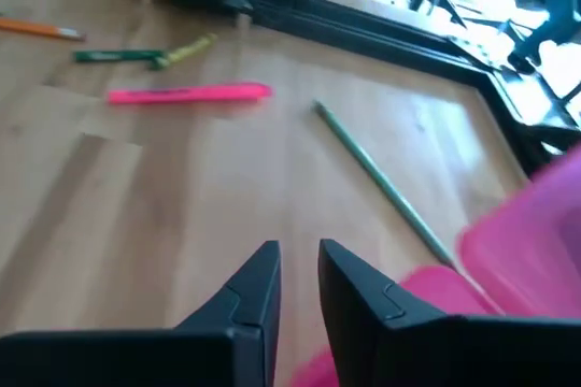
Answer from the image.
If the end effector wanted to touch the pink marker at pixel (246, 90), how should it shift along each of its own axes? Left: 2.4 centimeters, up: 3.4 centimeters and forward: 22.2 centimeters
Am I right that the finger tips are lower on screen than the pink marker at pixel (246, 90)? Yes
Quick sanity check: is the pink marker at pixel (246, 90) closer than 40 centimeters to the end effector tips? Yes
